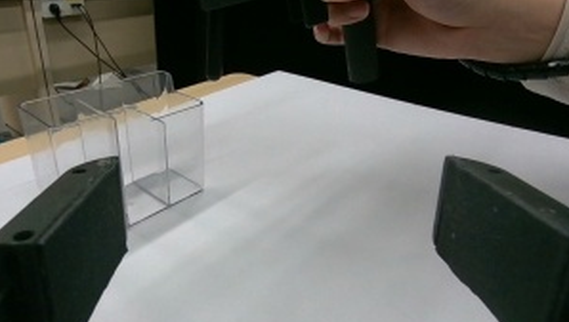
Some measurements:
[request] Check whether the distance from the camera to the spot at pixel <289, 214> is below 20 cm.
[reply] no
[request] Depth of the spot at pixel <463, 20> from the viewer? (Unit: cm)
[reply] 28.3 cm
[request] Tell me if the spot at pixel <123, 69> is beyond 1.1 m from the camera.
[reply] yes
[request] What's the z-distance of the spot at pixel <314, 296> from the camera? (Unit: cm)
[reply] 28.2 cm
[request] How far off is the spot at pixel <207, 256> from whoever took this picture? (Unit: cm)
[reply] 30.6 cm
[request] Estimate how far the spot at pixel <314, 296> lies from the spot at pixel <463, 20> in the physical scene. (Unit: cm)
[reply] 20.9 cm
